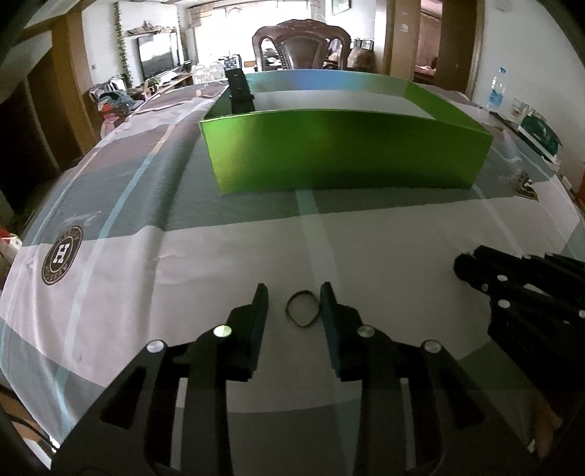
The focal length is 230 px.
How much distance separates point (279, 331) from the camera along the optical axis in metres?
0.116

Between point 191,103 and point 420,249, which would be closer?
point 420,249

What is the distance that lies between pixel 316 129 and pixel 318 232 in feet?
0.246

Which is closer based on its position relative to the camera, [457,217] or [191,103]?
[457,217]

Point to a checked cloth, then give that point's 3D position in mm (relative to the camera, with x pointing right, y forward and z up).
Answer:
(227, 256), at (-45, 150, -17)

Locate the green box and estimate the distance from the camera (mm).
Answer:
(344,154), 166 mm

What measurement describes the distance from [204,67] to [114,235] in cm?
499.5

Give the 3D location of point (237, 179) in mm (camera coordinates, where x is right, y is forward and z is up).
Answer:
(-46, 178, 43)

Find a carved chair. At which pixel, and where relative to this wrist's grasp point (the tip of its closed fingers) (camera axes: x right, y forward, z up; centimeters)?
(304, 48), offset (5.1, 63.1, 86.1)

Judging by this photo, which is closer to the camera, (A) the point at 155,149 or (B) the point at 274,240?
(B) the point at 274,240

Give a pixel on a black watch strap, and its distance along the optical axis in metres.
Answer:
[240,93], 0.172 metres

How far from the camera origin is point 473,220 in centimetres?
16.8

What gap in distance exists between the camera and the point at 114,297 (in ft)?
0.408

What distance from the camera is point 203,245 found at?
0.515ft

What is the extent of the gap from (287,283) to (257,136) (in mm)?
104

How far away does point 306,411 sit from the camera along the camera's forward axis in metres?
0.087

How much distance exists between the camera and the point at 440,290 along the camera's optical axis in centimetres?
12.6

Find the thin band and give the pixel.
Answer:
[302, 308]

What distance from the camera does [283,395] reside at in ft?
0.303

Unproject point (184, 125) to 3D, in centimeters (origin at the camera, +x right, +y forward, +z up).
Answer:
(-17.5, 30.3, 17.1)

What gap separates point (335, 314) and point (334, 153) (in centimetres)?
12.3

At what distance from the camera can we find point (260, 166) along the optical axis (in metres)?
0.171
